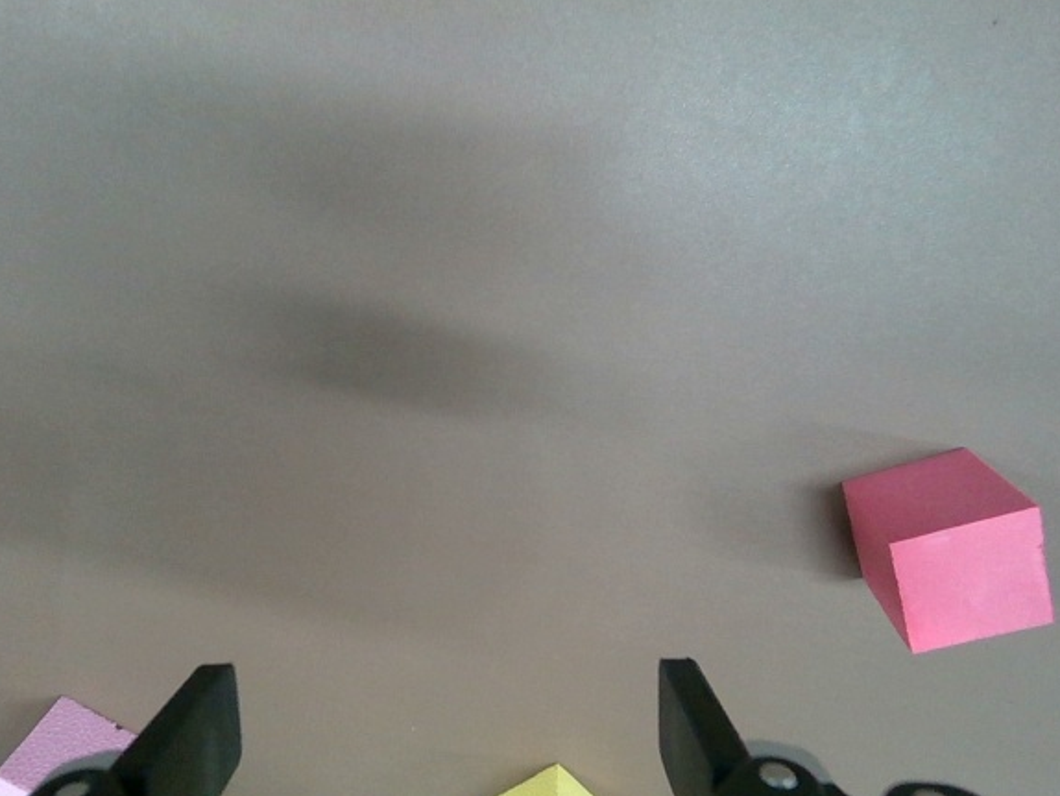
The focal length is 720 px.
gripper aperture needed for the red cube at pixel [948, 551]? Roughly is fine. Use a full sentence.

A gripper closing on the red cube at pixel [948, 551] needs an opening of about 8 cm.

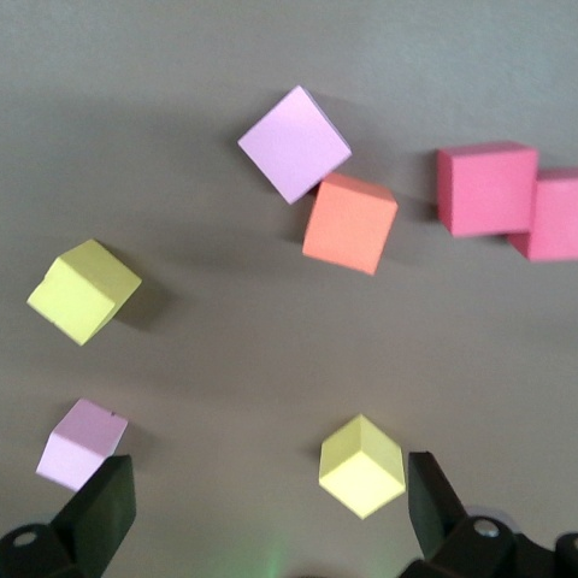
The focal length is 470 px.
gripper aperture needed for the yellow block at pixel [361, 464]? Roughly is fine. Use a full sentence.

A gripper closing on the yellow block at pixel [361, 464] needs an opening of about 9 cm.

